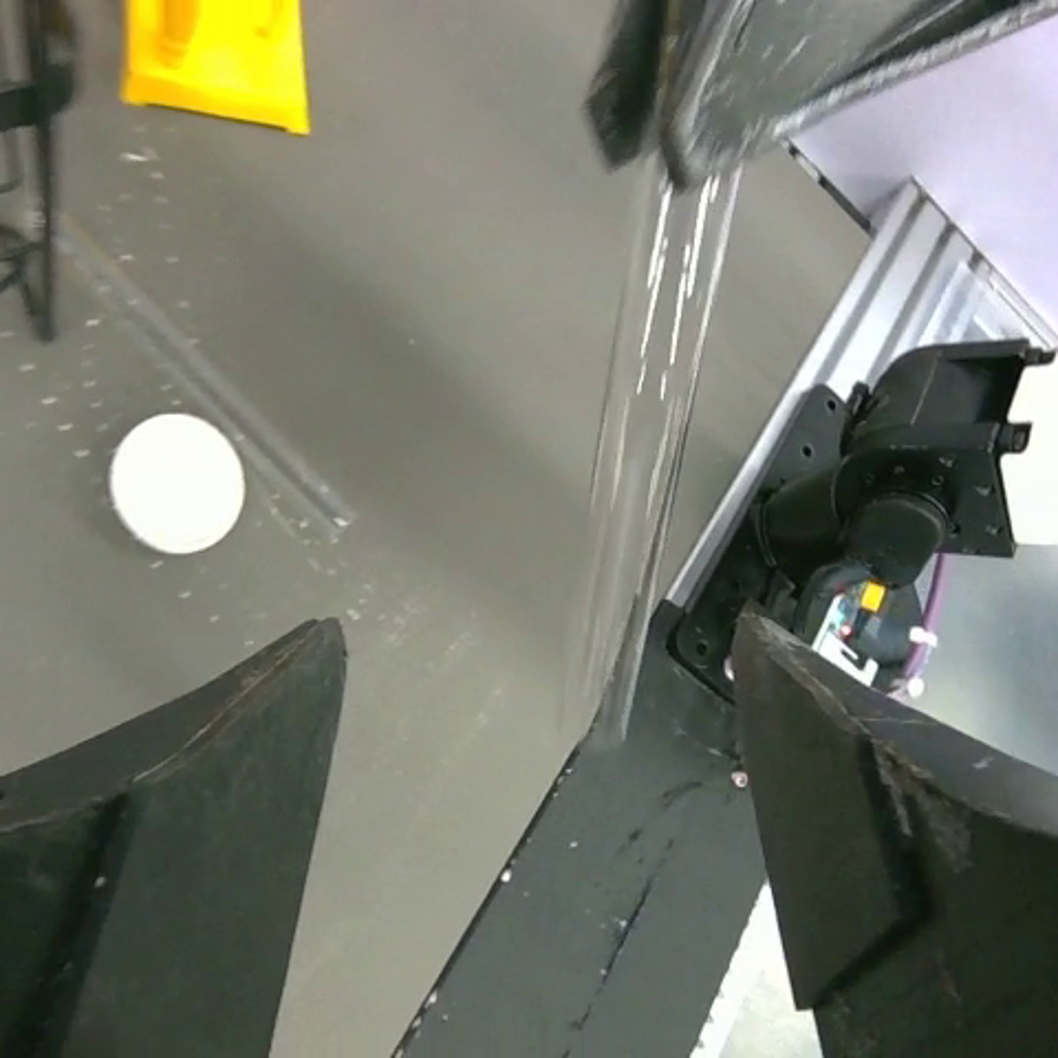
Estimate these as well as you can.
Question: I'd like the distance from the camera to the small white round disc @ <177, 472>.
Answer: approx. 32.8 centimetres

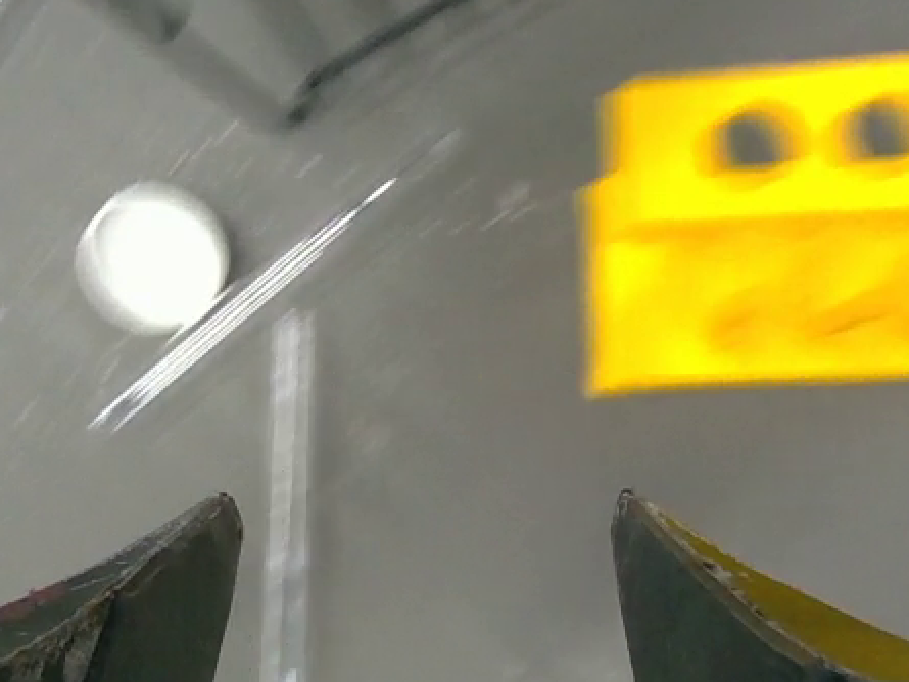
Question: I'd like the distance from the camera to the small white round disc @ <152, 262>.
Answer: approx. 30.8 centimetres

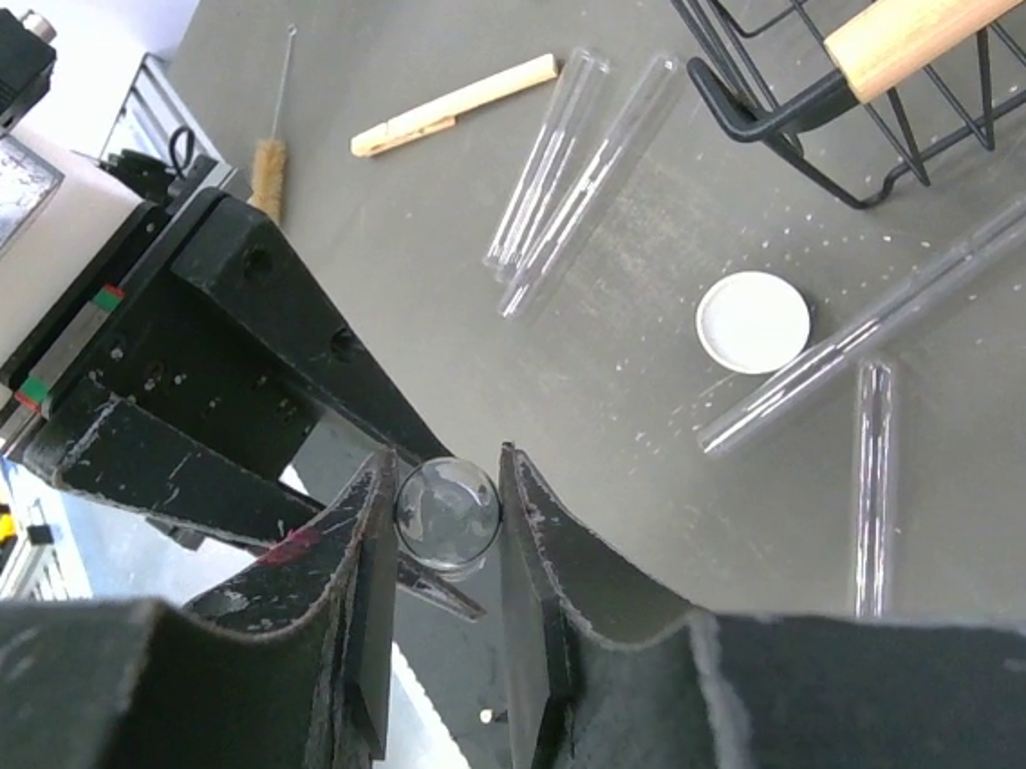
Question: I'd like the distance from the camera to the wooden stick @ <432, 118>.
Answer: approx. 50.2 centimetres

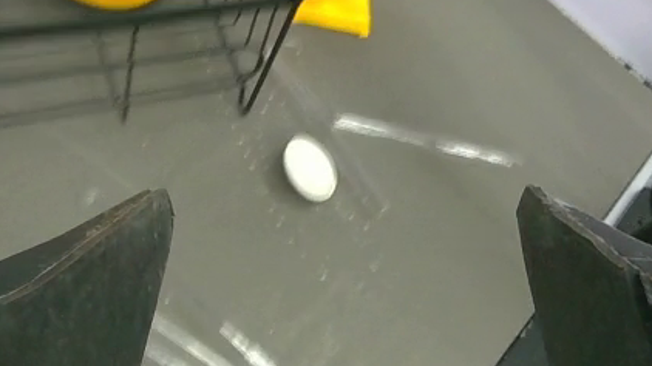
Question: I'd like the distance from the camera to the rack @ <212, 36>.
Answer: approx. 53.2 centimetres

